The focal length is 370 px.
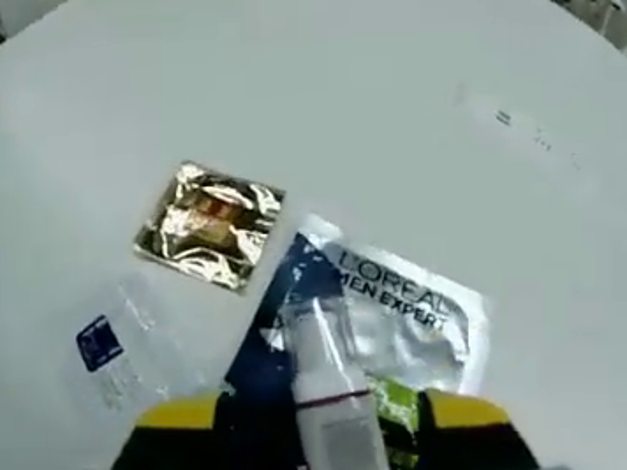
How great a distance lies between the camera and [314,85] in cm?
25.4

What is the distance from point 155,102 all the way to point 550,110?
0.353m

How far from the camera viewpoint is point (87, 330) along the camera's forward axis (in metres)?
0.151

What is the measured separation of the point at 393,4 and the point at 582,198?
286 mm

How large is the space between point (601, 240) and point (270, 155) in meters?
0.256

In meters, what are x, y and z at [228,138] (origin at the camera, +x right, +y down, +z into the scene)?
(-0.053, -0.060, 0.218)

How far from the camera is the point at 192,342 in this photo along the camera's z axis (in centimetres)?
15.8

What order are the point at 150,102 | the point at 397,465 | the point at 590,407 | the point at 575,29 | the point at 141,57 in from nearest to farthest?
the point at 397,465
the point at 590,407
the point at 150,102
the point at 141,57
the point at 575,29

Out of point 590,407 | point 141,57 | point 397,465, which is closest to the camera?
point 397,465

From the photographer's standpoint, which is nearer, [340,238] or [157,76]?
[340,238]

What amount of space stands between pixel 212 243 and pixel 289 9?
258mm

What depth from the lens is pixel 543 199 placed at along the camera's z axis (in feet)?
0.766

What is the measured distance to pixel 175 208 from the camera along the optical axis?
0.190m

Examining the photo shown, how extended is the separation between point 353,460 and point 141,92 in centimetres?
25.6

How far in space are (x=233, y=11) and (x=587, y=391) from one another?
41.5 cm

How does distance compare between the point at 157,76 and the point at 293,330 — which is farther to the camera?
the point at 157,76

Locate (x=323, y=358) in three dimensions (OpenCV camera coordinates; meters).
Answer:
(0.004, 0.047, 0.136)

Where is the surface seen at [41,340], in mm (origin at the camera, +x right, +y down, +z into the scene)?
(-137, 53, 143)

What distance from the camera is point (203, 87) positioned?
240 mm

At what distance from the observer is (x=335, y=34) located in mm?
296

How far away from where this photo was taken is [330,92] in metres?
0.252

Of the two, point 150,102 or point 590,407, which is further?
point 150,102

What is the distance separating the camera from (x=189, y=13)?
0.291 m
